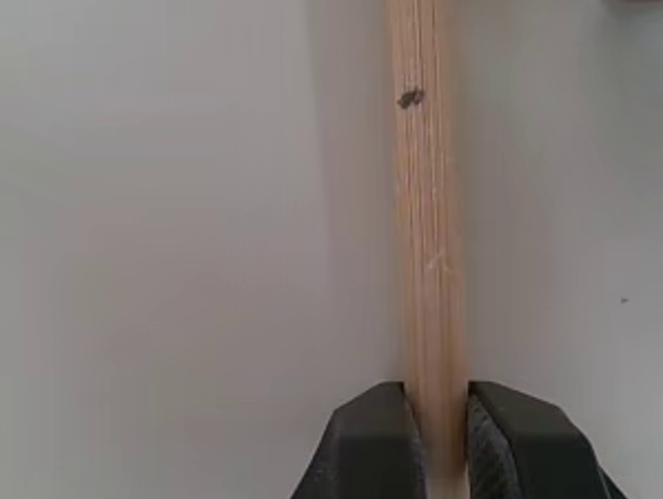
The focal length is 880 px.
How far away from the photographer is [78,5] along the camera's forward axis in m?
0.094

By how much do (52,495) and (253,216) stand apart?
0.135 feet

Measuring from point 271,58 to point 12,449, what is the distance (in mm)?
53

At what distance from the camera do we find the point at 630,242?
0.339 ft

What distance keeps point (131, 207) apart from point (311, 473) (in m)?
0.038

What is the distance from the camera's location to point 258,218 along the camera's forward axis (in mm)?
98

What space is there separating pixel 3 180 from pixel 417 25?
47 millimetres

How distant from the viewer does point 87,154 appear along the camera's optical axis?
0.096 meters

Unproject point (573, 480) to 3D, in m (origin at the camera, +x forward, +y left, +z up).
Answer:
(0.071, -0.020, -0.019)

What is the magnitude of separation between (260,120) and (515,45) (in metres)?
0.029

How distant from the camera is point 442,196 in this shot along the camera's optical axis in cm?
9.4

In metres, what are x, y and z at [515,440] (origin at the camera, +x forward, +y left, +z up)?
(0.076, -0.016, -0.017)

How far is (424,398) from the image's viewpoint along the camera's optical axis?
9.5 cm

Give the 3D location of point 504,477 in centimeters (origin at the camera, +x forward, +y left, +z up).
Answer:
(7.4, -1.5, -2.0)

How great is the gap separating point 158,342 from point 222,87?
1.14 inches

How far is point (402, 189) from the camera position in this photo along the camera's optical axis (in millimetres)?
95

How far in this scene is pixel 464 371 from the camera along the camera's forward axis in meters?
0.096

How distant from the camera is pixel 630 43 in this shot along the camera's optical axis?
10.0cm
